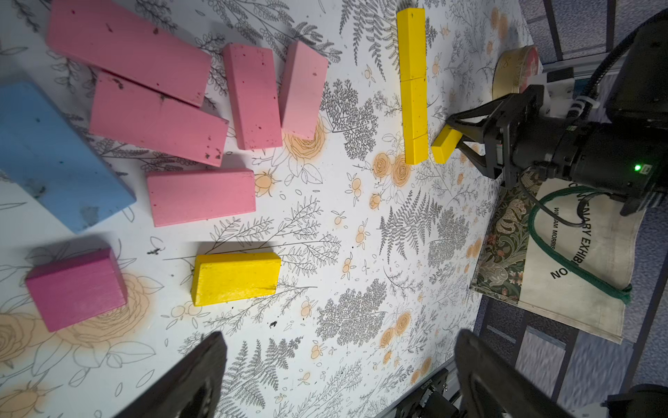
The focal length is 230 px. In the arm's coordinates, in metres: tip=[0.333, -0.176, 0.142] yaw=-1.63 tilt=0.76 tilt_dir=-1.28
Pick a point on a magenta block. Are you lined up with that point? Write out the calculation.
Magenta block: pixel (75, 288)
Spot straight below the gripper: (236, 251)
Gap right in the image: about -0.083 m
Gap up in the image: about 0.007 m, ignoring height (the point only appears below the landing spot because of the viewpoint)
Image right, in the arm's axes = (cos(yaw), sin(yaw)) = (cos(-1.63), sin(-1.63)) = (-0.059, -0.998)
Image up, in the arm's axes = (-sin(yaw), cos(yaw)) = (0.998, -0.059)
Move = gap right * image right + gap up * image up = -0.083 * (-0.059, -0.998) + 0.007 * (0.998, -0.059) = (0.012, 0.082) m
Goal = tip + move = (0.333, -0.176) + (0.012, 0.082) = (0.345, -0.094) m
Length of the move = sqrt(0.012^2 + 0.082^2) = 0.083 m
Lined up (within 0.02 m)? 0.083 >= 0.02, so no
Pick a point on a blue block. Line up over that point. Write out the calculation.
Blue block: pixel (70, 192)
Spot straight below the gripper: (236, 251)
Gap right in the image: about -0.075 m
Gap up in the image: about 0.053 m
Image right, in the arm's axes = (cos(yaw), sin(yaw)) = (cos(-1.63), sin(-1.63)) = (-0.059, -0.998)
Image up, in the arm's axes = (-sin(yaw), cos(yaw)) = (0.998, -0.059)
Move = gap right * image right + gap up * image up = -0.075 * (-0.059, -0.998) + 0.053 * (0.998, -0.059) = (0.057, 0.072) m
Goal = tip + move = (0.333, -0.176) + (0.057, 0.072) = (0.390, -0.104) m
Length of the move = sqrt(0.057^2 + 0.072^2) = 0.092 m
Lined up already (within 0.02 m)? 0.092 >= 0.02, so no
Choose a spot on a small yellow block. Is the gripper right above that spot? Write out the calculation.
Small yellow block: pixel (444, 145)
Spot straight below the gripper: (236, 251)
Gap right in the image: about 0.281 m
Gap up in the image: about 0.075 m
Image right, in the arm's axes = (cos(yaw), sin(yaw)) = (cos(-1.63), sin(-1.63)) = (-0.059, -0.998)
Image up, in the arm's axes = (-sin(yaw), cos(yaw)) = (0.998, -0.059)
Move = gap right * image right + gap up * image up = 0.281 * (-0.059, -0.998) + 0.075 * (0.998, -0.059) = (0.058, -0.285) m
Goal = tip + move = (0.333, -0.176) + (0.058, -0.285) = (0.391, -0.461) m
Length of the move = sqrt(0.058^2 + (-0.285)^2) = 0.291 m
Lined up (within 0.02 m)? 0.291 >= 0.02, so no
